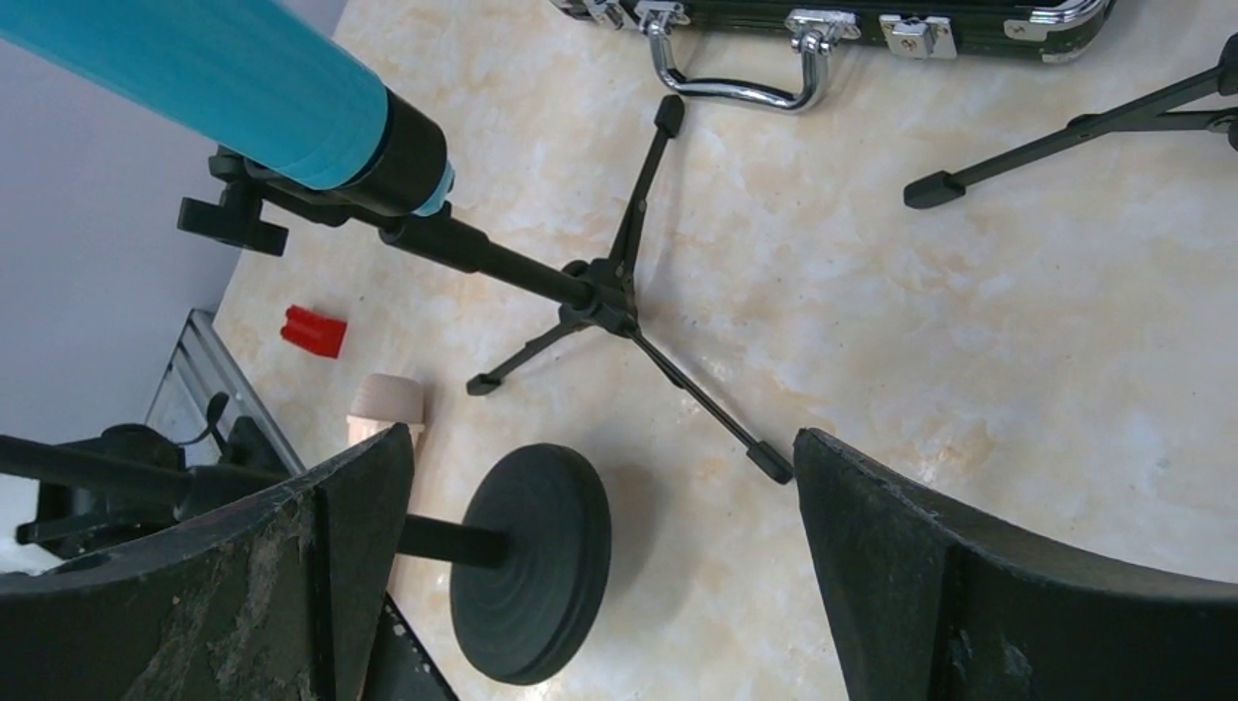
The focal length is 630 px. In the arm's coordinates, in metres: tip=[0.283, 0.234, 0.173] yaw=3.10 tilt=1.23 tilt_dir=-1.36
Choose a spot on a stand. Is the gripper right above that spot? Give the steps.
Stand: at (1145, 116)
Spot straight below the gripper: (818, 484)
Offset right in the picture ≈ 0.129 m
Offset up in the picture ≈ 0.104 m
Picture right, in the arm's axes = (cos(yaw), sin(yaw)) = (cos(3.10), sin(3.10)) = (-0.999, 0.042)
Picture up, in the arm's axes = (-sin(yaw), cos(yaw)) = (-0.042, -0.999)
Move = offset right × picture right + offset up × picture up = 0.129 × (-0.999, 0.042) + 0.104 × (-0.042, -0.999) = (-0.133, -0.098) m
New position = tip + move = (0.283, 0.234) + (-0.133, -0.098) = (0.150, 0.136) m
Length of the move = √((-0.133)² + (-0.098)²) = 0.165 m
Lined up (within 0.02 m)? 0.165 ≥ 0.02, so no
